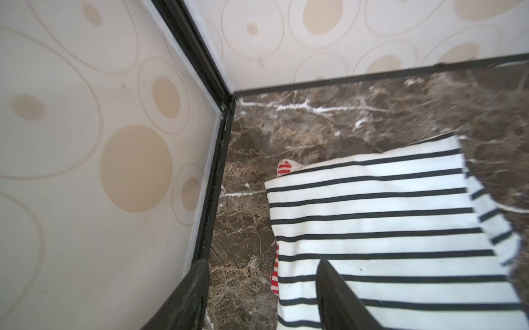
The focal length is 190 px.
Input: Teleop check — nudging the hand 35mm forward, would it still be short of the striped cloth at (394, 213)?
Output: yep
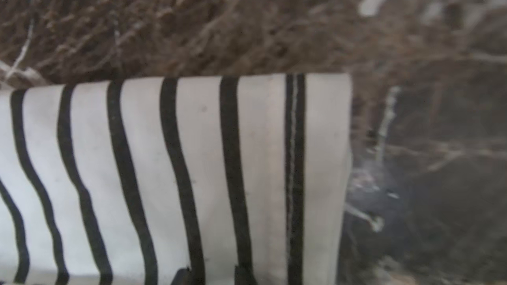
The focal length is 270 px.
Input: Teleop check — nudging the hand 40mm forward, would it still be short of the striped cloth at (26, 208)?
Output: nope
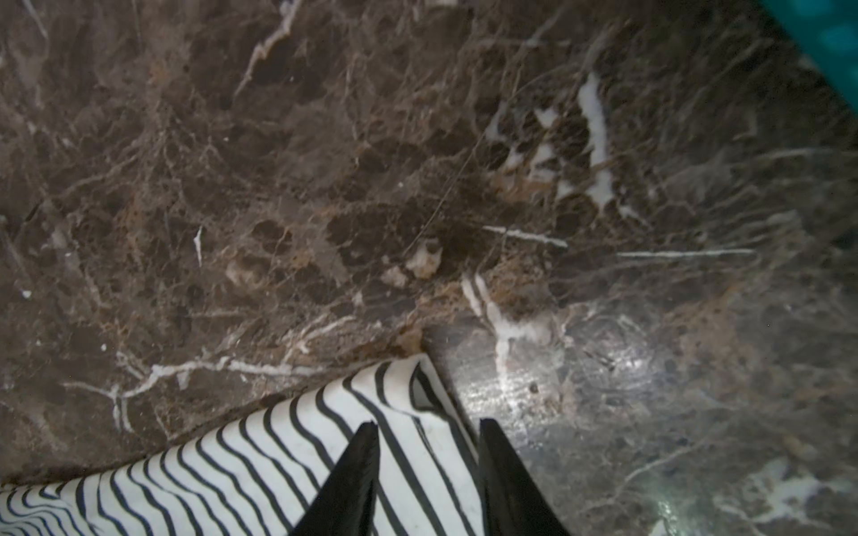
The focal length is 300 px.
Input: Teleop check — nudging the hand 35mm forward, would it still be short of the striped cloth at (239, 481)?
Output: yep
